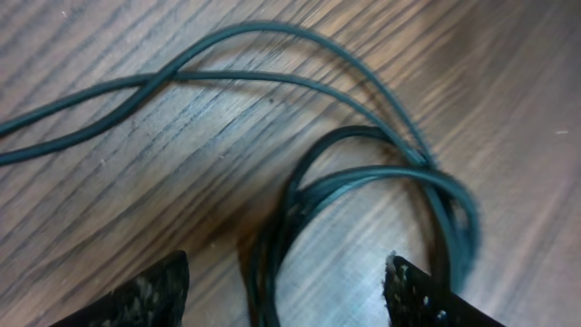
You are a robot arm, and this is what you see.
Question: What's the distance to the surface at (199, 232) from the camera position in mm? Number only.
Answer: 125

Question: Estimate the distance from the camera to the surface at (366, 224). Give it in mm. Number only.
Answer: 142

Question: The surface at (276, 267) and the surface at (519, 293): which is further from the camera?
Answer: surface at (519, 293)

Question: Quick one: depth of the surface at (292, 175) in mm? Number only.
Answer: 134

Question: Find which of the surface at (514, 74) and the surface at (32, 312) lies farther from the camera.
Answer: surface at (514, 74)

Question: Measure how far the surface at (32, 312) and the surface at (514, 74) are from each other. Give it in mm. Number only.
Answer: 251

